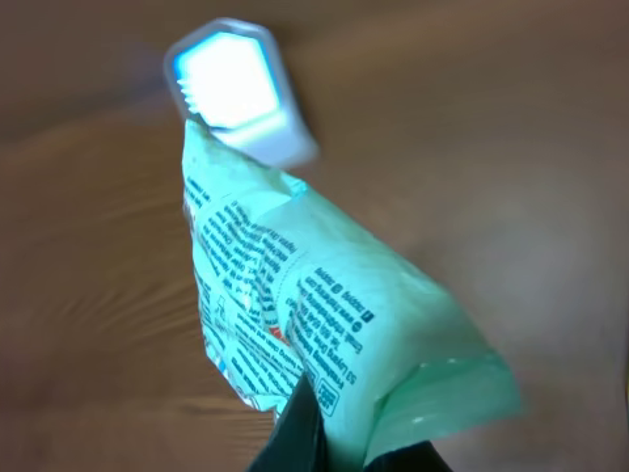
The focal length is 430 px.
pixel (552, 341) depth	30.5 centimetres.
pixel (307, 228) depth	9.8 centimetres.
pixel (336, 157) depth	42.4 centimetres.
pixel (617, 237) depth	30.4 centimetres.
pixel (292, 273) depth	9.1 centimetres.
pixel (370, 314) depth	7.6 centimetres.
